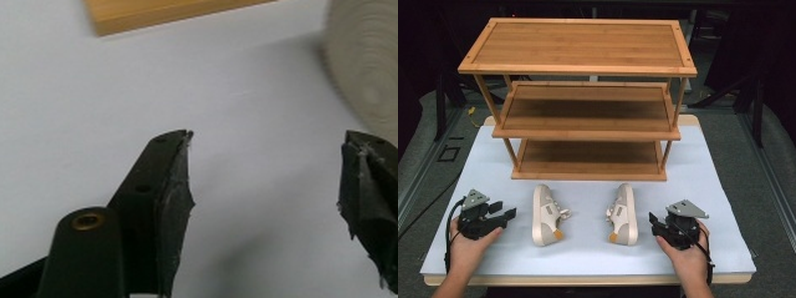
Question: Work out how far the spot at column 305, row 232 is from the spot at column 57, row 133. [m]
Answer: Just about 0.109 m.

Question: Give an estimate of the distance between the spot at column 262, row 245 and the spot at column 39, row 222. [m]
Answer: That's roughly 0.081 m.

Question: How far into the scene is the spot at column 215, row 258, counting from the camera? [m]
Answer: 0.130 m.

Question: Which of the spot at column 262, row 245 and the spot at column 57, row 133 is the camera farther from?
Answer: The spot at column 57, row 133 is more distant.

